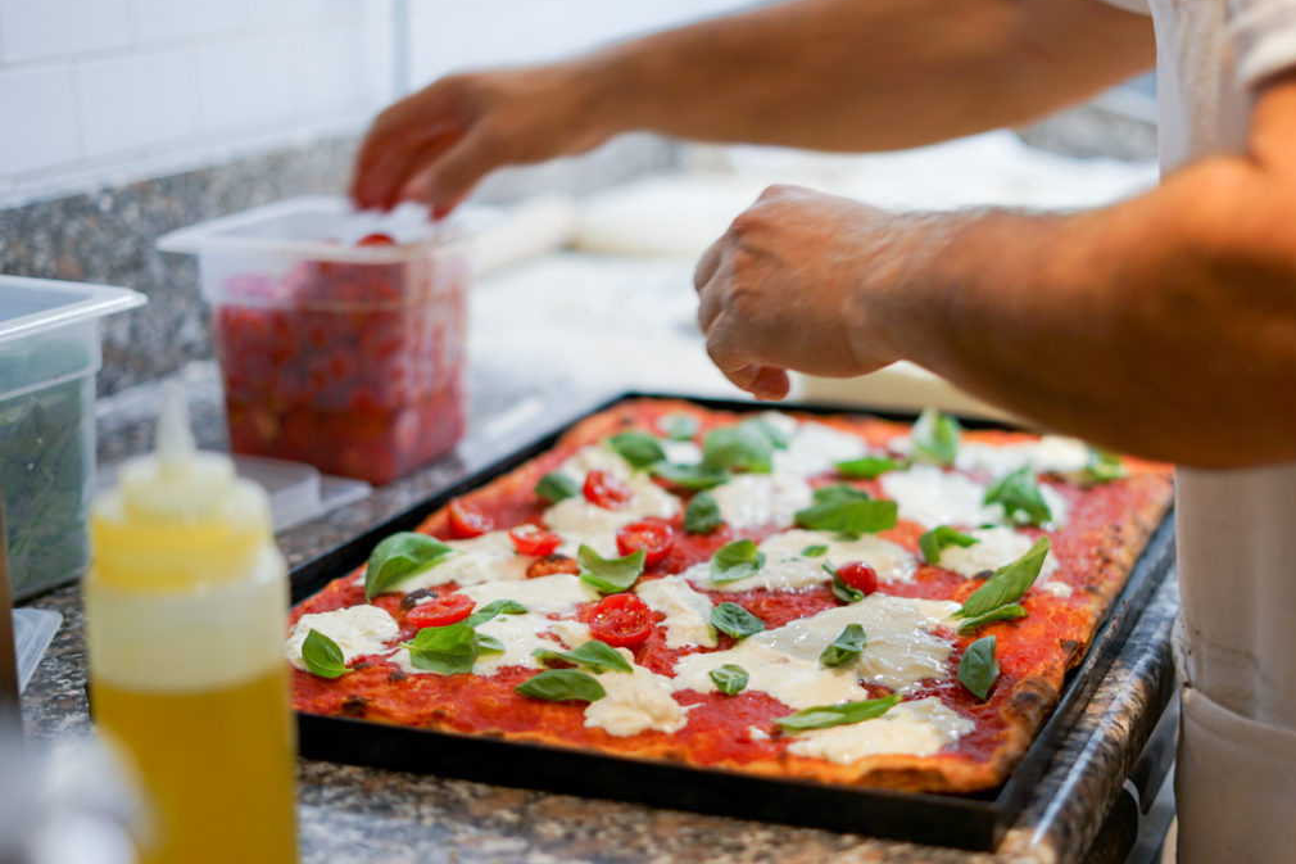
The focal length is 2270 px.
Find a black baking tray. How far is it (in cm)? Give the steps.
Position in the image: (682, 777)
Endpoints: (298, 717), (1066, 729)
Apparent span = sqrt((1066 - 298)^2 + (729 - 717)^2) = 768 px
True span: about 34.5 cm
Depth = focal length * true span / apparent span = 2270 * 34.5 / 768 = 102.0 cm
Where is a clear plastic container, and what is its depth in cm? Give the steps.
Position in the image: (340, 333)
Endpoints: (231, 216), (448, 449)
Apparent span = sqrt((448 - 231)^2 + (449 - 216)^2) = 318 px
True span: about 19.6 cm
Depth = focal length * true span / apparent span = 2270 * 19.6 / 318 = 139.9 cm
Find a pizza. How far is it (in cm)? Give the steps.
Position in the image: (743, 597)
Endpoints: (293, 627), (1133, 561)
Apparent span = sqrt((1133 - 293)^2 + (627 - 561)^2) = 843 px
True span: about 44.4 cm
Depth = focal length * true span / apparent span = 2270 * 44.4 / 843 = 119.6 cm
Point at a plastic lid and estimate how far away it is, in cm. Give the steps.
Position in the image: (177, 514)
Endpoints: (117, 584), (227, 457)
Apparent span = sqrt((227 - 117)^2 + (584 - 457)^2) = 168 px
True span: about 6.3 cm
Depth = focal length * true span / apparent span = 2270 * 6.3 / 168 = 85.1 cm
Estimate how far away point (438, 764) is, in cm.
103.2
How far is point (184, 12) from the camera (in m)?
1.57
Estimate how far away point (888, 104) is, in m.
1.38
